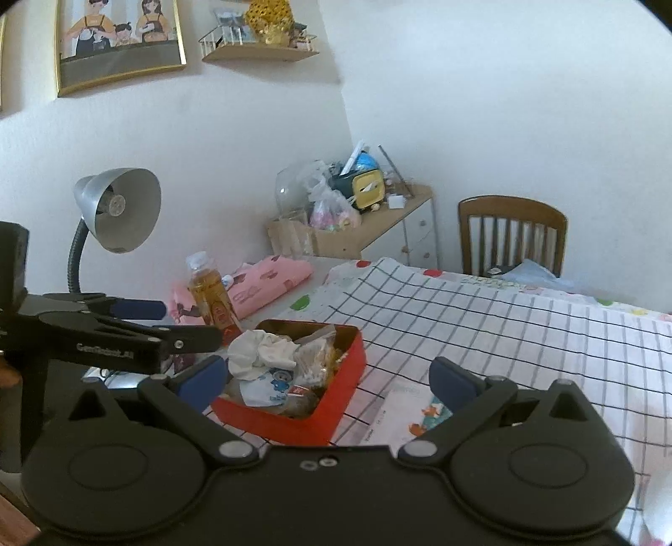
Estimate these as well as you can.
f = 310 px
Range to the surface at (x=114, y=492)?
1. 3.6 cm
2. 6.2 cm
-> 1
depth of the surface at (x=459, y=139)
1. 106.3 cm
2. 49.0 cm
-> 1
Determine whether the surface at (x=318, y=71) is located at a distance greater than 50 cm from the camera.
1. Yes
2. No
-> 1
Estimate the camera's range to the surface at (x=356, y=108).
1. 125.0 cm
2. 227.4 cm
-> 1
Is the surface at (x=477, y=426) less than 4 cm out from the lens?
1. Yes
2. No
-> 2
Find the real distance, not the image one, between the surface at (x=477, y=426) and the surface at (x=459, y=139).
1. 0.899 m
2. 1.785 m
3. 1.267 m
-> 3
